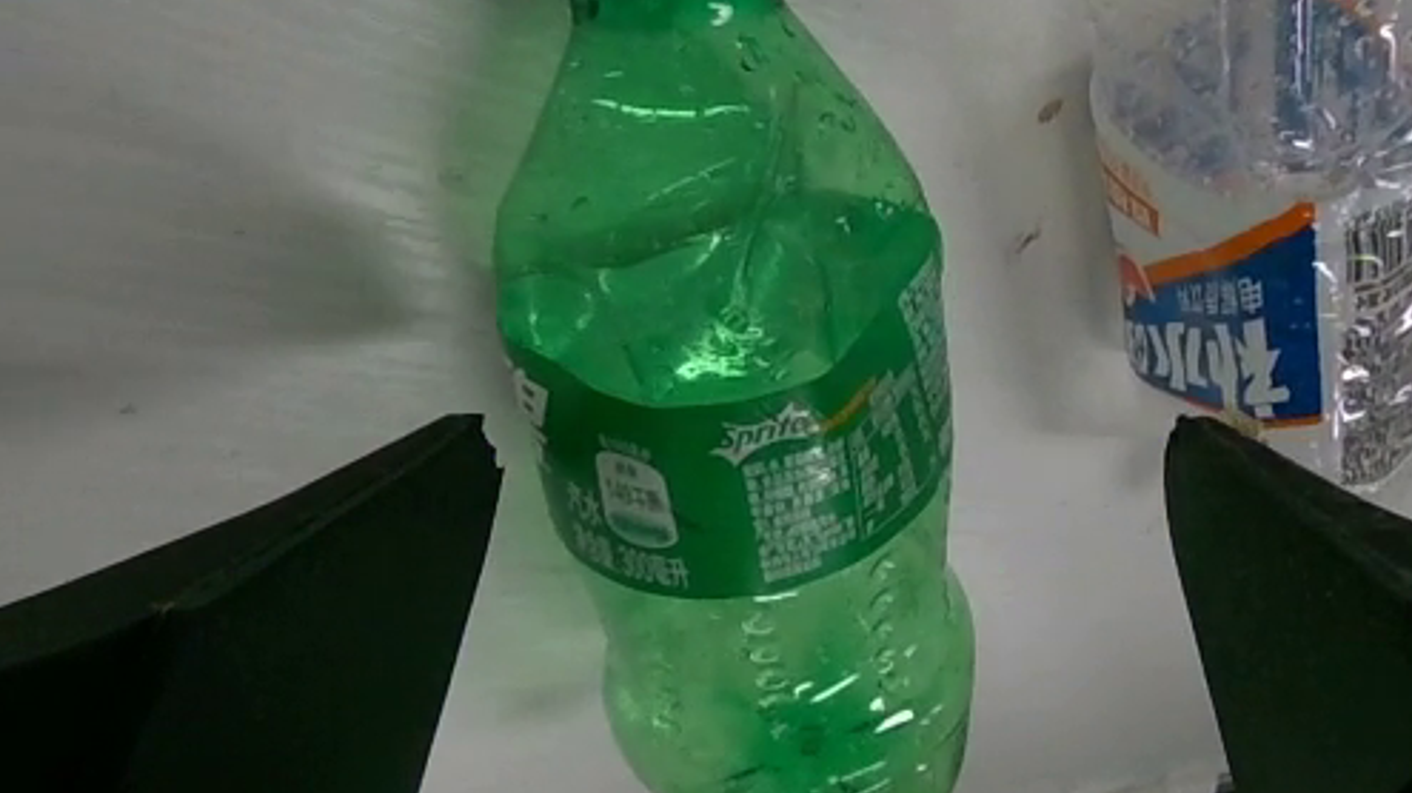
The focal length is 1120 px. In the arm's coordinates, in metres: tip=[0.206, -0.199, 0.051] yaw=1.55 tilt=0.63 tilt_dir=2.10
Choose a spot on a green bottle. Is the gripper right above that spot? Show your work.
Green bottle: at (720, 255)
Going straight down, the gripper lands at: (825, 436)
Offset right in the image ≈ -0.010 m
Offset up in the image ≈ 0.027 m
Image right, in the arm's axes = (cos(yaw), sin(yaw)) = (cos(1.55), sin(1.55)) = (0.021, 1.000)
Image up, in the arm's axes = (-sin(yaw), cos(yaw)) = (-1.000, 0.021)
Move = offset right × image right + offset up × image up = -0.010 × (0.021, 1.000) + 0.027 × (-1.000, 0.021) = (-0.027, -0.009) m
Target = tip + move = (0.206, -0.199) + (-0.027, -0.009) = (0.179, -0.208) m
Distance to move = √((-0.027)² + (-0.009)²) = 0.028 m
Lined up (within 0.02 m)? 0.028 ≥ 0.02, so no
